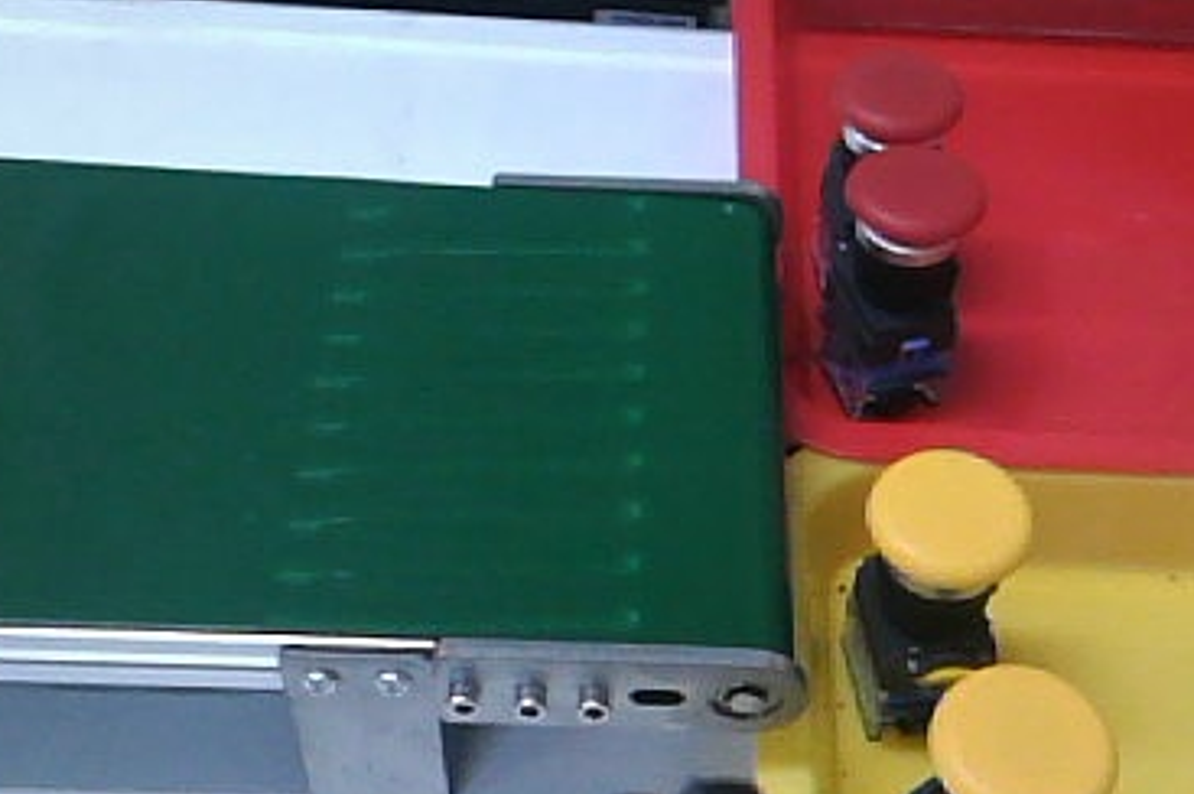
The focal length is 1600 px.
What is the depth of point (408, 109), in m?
0.561
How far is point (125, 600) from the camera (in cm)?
34.4
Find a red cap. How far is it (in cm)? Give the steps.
Pixel: (893, 95)
Edge pixels: (834, 97), (961, 97)
Apparent size = 961 − 834 = 127 px
True size ≈ 3.6 cm
Depth = focal length × true size / apparent size = 1600 × 3.6 / 127 = 45.4 cm
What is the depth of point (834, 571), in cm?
43.8
